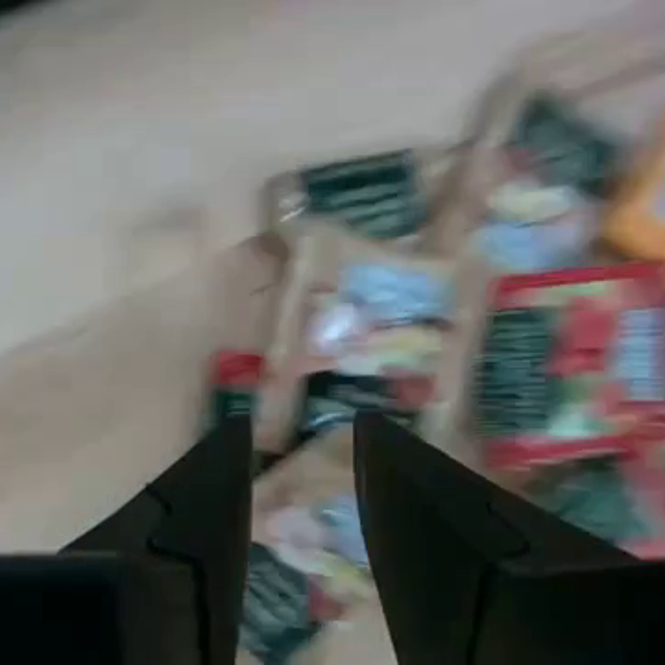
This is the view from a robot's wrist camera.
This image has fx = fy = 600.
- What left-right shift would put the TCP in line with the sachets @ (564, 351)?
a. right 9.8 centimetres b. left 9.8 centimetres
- a. right 9.8 centimetres
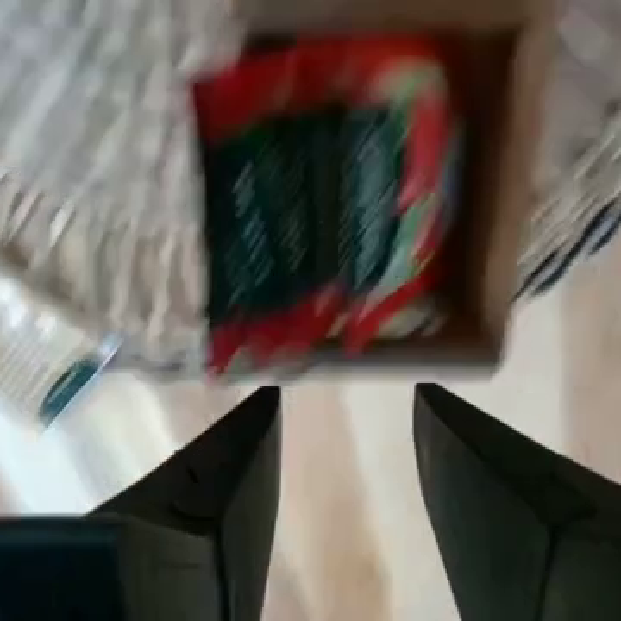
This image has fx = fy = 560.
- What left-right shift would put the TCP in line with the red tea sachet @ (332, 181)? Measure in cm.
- Left 0.3 centimetres
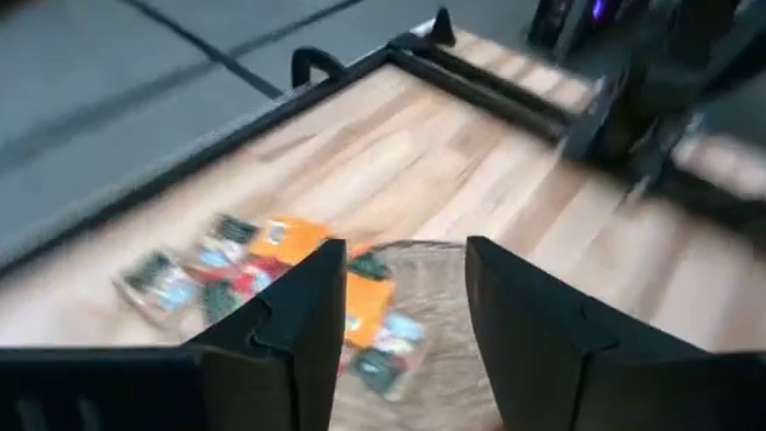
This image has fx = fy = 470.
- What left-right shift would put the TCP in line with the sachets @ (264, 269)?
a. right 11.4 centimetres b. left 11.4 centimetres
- b. left 11.4 centimetres
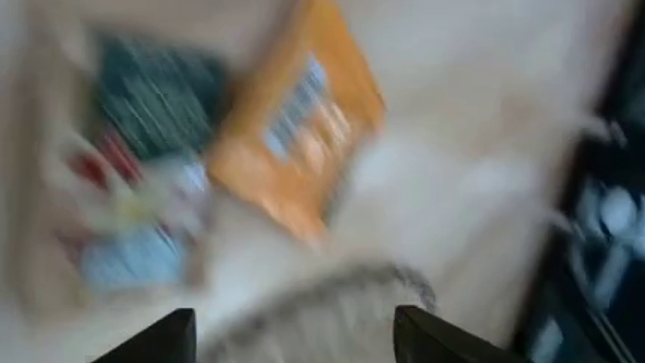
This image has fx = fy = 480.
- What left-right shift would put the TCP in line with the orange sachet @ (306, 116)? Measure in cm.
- Right 0.7 centimetres
